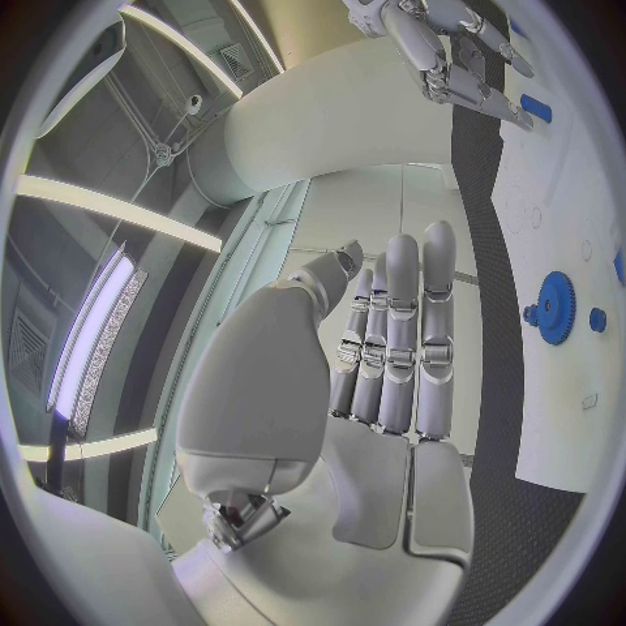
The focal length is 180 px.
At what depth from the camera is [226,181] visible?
4.687 feet

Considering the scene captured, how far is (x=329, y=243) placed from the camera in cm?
139.3

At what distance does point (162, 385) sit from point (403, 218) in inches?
90.66

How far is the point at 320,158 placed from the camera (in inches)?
41.84

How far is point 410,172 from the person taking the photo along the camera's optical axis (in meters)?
1.361

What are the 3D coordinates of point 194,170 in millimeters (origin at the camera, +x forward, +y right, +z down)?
(1327, -1217, -1172)

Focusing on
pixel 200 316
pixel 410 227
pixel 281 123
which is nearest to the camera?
pixel 281 123

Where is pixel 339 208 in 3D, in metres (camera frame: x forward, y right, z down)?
(1.514, 0.222, -0.788)

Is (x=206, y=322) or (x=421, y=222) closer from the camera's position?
(x=421, y=222)

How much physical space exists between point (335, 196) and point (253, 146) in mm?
849

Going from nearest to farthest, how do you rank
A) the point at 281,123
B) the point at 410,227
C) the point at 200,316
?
the point at 281,123 → the point at 410,227 → the point at 200,316

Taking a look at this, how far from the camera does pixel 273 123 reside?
0.942m

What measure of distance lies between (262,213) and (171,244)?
1096mm

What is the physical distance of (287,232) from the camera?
73.58 inches

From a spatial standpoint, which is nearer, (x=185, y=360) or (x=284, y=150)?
(x=284, y=150)

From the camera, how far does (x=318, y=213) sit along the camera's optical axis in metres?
1.595

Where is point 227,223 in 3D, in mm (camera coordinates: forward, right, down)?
(1798, -1010, -841)

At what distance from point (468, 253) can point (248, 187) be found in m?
1.912

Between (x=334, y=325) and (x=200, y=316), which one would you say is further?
(x=200, y=316)

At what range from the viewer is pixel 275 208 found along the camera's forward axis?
2129mm

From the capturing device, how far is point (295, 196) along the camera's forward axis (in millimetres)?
2061

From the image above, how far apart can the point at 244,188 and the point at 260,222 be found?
48.2cm

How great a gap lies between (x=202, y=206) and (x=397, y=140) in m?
1.931
